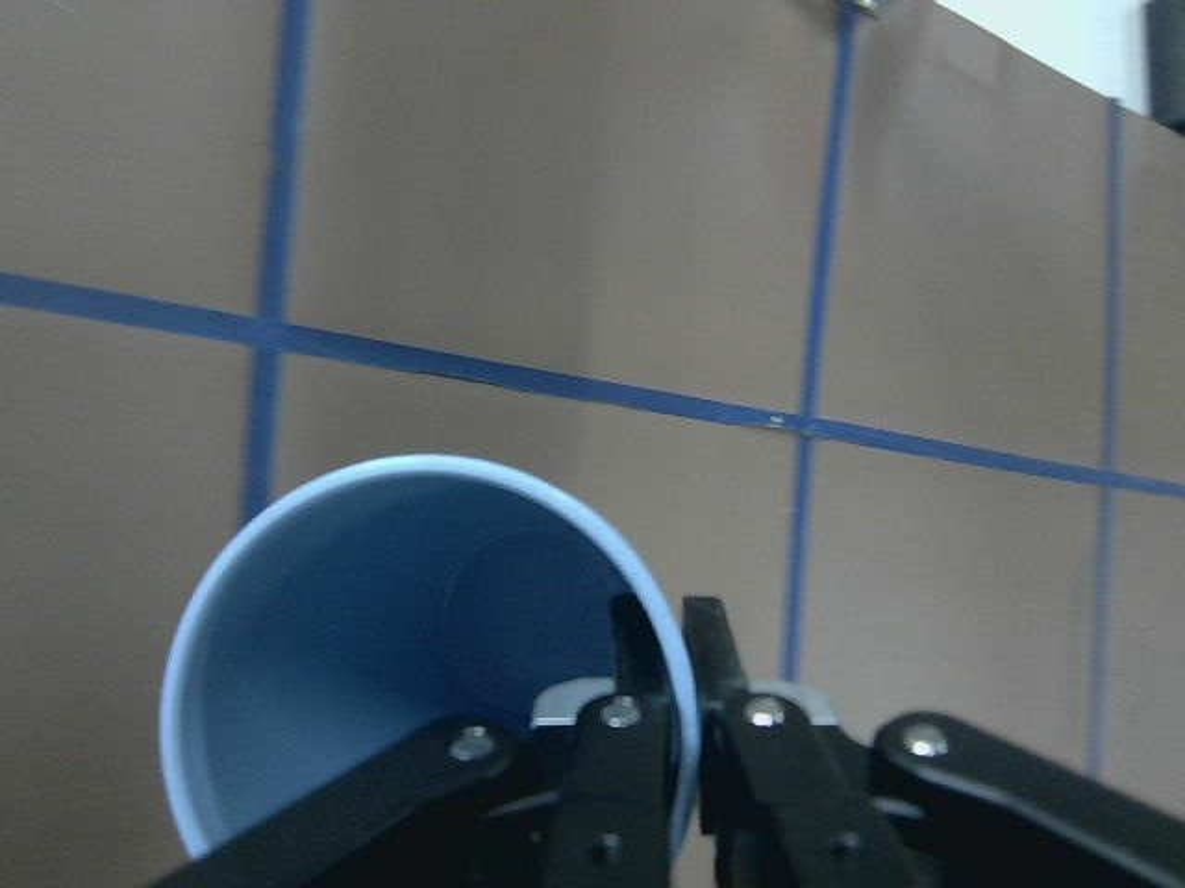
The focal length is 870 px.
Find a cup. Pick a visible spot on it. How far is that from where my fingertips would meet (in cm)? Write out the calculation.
Where the fingertips would meet: pixel (670, 651), depth ≈ 15.9 cm
Cup: pixel (413, 591), depth ≈ 20.1 cm
Forward = object depth - fingertip depth = 20.1 - 15.9 = 4.2 cm
Right of the fingertips ≈ -5.6 cm
Down from the fingertips ≈ -0.4 cm
Straight-line distance = √(forward² + right² + down²) = √(4.2² + (-5.6)² + (-0.4)²) = 7.0 cm
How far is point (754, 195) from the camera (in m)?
0.408
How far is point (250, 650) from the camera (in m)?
0.157
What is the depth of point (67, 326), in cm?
26.2
